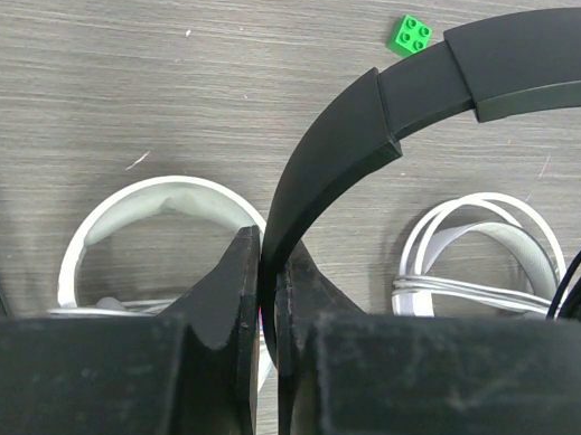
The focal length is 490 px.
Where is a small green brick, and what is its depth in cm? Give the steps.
Location: (410, 32)
Endpoints: (398, 54), (419, 20)
Apparent size = sqrt((419 - 398)**2 + (54 - 20)**2) = 40 px
Actual size ~ 3.8 cm
Depth = focal length * actual size / apparent size = 490 * 3.8 / 40 = 46.5 cm
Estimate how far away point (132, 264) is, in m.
0.416
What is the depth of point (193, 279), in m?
0.430
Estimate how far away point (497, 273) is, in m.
0.517
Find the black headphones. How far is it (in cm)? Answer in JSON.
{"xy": [528, 60], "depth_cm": 8.4}
